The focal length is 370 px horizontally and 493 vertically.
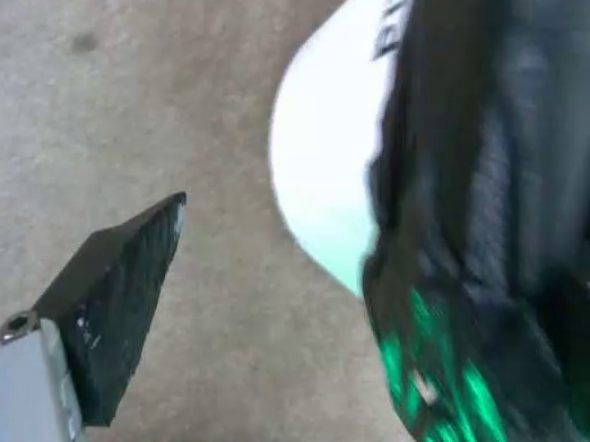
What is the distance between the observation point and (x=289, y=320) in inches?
15.90

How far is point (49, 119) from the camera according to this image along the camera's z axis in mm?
304

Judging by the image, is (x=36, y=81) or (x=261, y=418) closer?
(x=36, y=81)

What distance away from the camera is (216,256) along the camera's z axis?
0.367m

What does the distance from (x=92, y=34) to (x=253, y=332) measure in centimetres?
25.9

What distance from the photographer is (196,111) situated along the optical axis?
350mm

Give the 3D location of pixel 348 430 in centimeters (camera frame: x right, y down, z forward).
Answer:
(6.5, 18.8, 44.3)

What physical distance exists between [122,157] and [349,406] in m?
0.325

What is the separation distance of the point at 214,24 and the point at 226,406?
0.948ft

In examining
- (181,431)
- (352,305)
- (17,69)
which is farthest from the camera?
(352,305)

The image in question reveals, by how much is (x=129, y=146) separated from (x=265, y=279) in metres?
0.164

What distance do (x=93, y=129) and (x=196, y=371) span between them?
0.195m

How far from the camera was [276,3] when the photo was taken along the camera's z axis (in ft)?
1.221

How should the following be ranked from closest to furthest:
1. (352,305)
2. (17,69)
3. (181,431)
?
(17,69), (181,431), (352,305)

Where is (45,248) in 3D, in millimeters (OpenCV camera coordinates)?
(-211, 17, 309)

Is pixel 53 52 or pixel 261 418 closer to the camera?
pixel 53 52

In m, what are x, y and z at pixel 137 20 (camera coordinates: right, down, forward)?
(-0.142, -0.135, 0.324)

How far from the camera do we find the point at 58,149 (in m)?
0.308

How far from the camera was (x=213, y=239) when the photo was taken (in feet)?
1.196

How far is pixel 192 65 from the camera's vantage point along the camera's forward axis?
34.5cm

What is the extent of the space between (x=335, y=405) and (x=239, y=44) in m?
0.320

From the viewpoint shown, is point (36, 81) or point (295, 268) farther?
point (295, 268)

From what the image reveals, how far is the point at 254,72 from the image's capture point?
36.9cm
